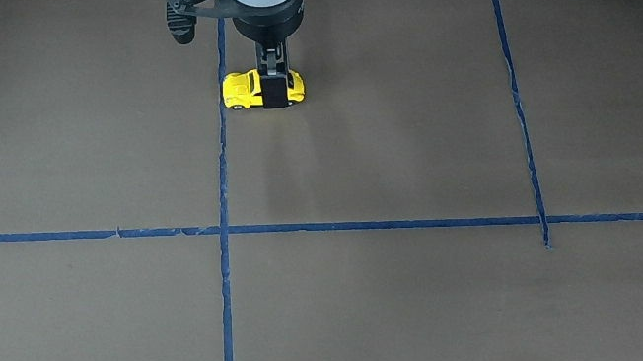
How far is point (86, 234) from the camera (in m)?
0.82
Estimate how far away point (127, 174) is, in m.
0.86
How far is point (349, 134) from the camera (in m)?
0.90
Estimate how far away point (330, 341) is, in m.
0.79
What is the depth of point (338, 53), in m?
0.95
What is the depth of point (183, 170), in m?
0.86
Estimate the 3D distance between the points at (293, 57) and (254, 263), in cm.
29.3
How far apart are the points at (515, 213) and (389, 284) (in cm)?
19.2
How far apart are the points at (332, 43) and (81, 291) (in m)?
0.47
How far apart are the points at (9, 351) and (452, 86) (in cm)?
64.7
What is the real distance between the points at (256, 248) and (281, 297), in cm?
6.6
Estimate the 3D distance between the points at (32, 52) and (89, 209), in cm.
24.4
